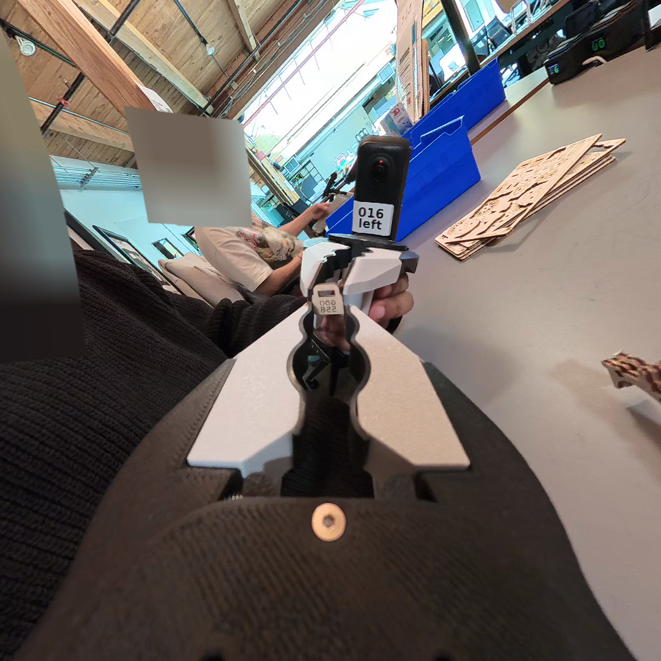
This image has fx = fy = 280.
Question: Depth estimate for the spot at 200,75, please.
A) 4.410 m
B) 8.324 m
Answer: A) 4.410 m

Question: Roughly how much farther back than the spot at 17,407 is the spot at 108,107?
A) 0.859 m
B) 6.985 m
C) 1.727 m
D) 3.473 m
Answer: D) 3.473 m

Question: Any idea how far the spot at 220,261 is from the spot at 103,285?
A) 0.422 m
B) 0.882 m
Answer: B) 0.882 m

